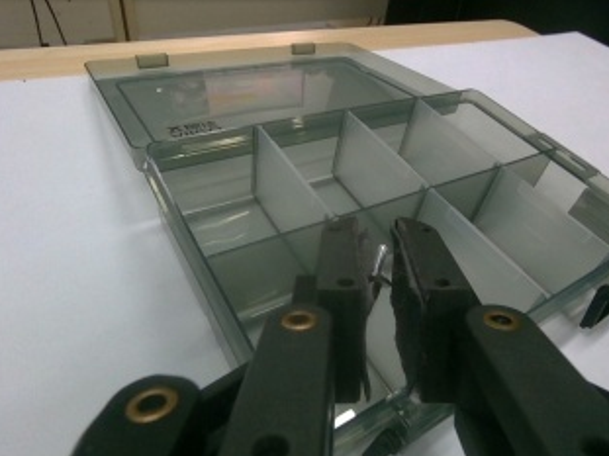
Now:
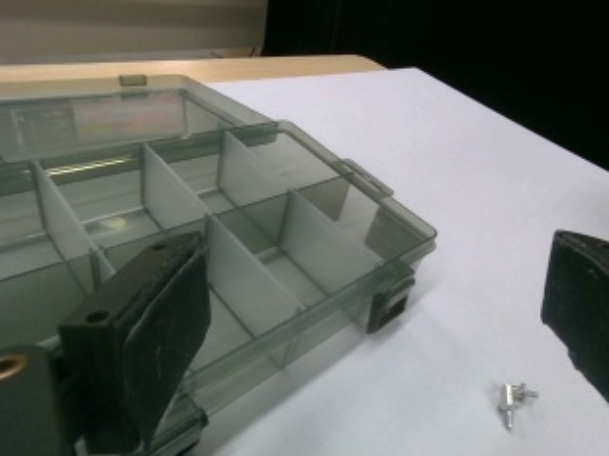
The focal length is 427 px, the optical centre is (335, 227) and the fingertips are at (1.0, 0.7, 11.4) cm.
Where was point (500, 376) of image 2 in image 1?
out of view
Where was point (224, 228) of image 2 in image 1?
[445, 202]
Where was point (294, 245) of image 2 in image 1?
[493, 223]
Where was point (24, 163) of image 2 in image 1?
[247, 127]
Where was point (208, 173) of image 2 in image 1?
[393, 143]
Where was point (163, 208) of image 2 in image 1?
[359, 177]
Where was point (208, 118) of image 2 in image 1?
[379, 87]
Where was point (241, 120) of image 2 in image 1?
[415, 89]
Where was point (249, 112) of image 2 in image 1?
[426, 81]
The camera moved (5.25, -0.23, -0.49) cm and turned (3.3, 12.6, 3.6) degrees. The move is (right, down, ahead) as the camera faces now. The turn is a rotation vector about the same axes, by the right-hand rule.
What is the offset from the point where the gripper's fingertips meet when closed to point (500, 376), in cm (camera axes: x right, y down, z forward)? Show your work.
Match in image 1: out of view, so can't triangulate
Estimated depth ≈ 21.5 cm
Right of the camera = (x - centre x) · depth / focal length = (500 - 335) · 21.5 / 427 = 8.3 cm
Down from the camera = (y - centre y) · depth / focal length = (376 - 227) · 21.5 / 427 = 7.5 cm
From the fingertips = (right, down, depth) - fingertips = (8.3, 7.5, 21.5) - (1.0, 0.7, 11.4) = (7.3, 6.8, 10.1) cm
Between the fingers? no
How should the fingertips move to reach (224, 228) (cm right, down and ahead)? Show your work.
Match in image 1: (445, 202)
Lens distortion: small
Without the rotation = (445, 202) rotated by (-3.3, -12.6, -3.6) degrees = (348, 223)
Shift in x = 348 - 224 = 124 px
Pixels from centre = 348 - 335 = 13 px
Depth = (focal length · move right - pixels from centre · move ahead) / shift = (427 · 5.25 - 13 · (-0.49)) / 124 = (2241.75 - (-6.37)) / 124 = 2248.12 / 124 = 18.1 cm
Right of the camera = (x - centre x) · depth / focal length = (224 - 335) · 18.1 / 427 = -4.7 cm
Down from the camera = (y - centre y) · depth / focal length = (228 - 227) · 18.1 / 427 = 0.0 cm
From the fingertips = (right, down, depth) - fingertips = (-4.7, 0.0, 18.1) - (1.0, 0.7, 11.4) = (-5.7, -0.7, 6.7) cm
Between the fingers? no
